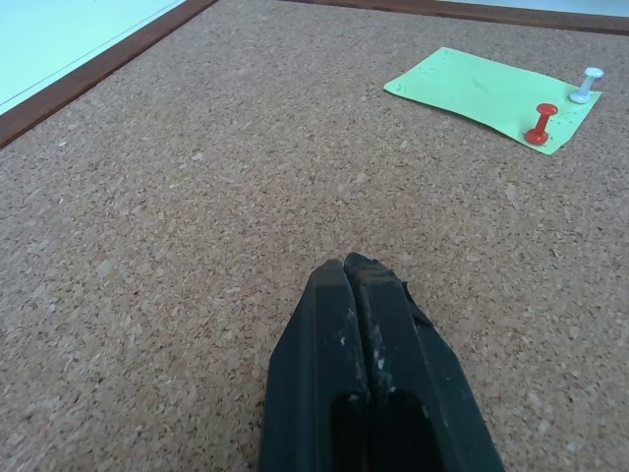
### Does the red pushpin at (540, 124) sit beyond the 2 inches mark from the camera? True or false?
true

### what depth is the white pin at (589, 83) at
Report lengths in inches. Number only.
6.0

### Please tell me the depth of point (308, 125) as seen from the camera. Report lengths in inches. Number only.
6.1

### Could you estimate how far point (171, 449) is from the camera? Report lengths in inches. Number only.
3.2

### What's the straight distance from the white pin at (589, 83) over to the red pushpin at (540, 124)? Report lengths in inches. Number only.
1.5

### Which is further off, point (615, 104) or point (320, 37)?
point (320, 37)

